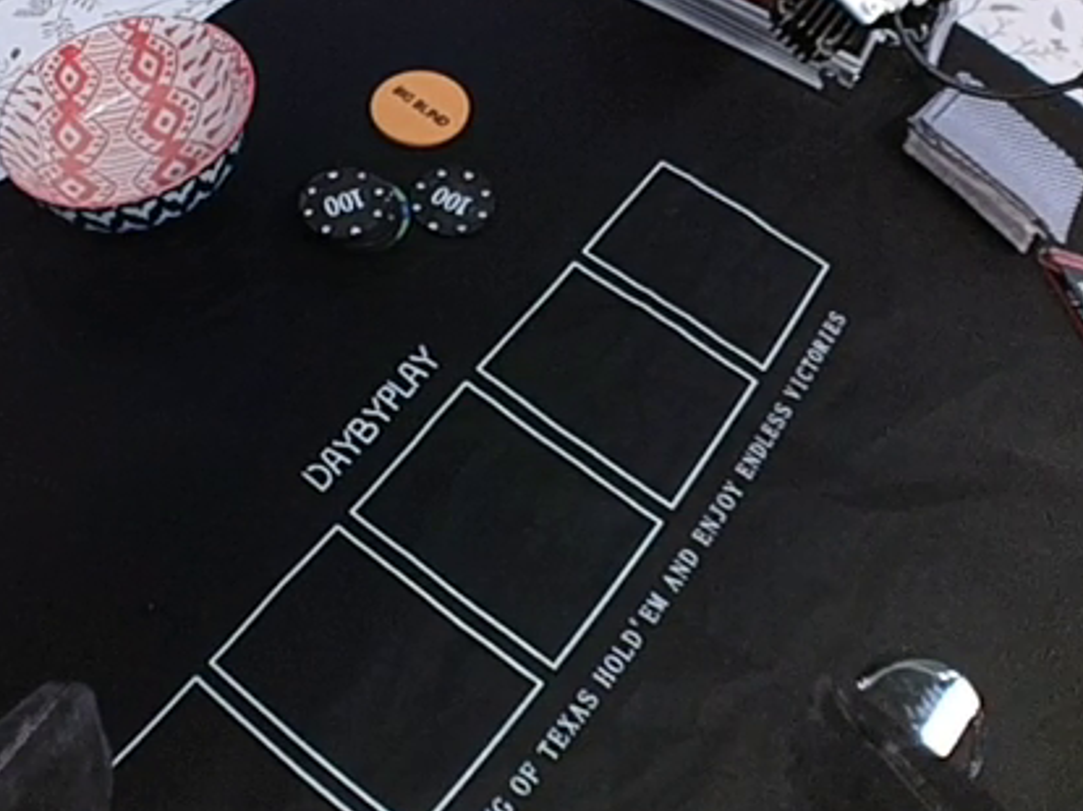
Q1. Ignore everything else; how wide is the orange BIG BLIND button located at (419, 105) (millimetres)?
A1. ~48 mm

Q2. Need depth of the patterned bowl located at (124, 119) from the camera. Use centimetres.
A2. ~41.0 cm

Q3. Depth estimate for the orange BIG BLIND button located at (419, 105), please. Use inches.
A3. ~17.0 in

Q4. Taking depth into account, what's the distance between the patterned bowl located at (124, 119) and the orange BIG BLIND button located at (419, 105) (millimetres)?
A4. ~145 mm

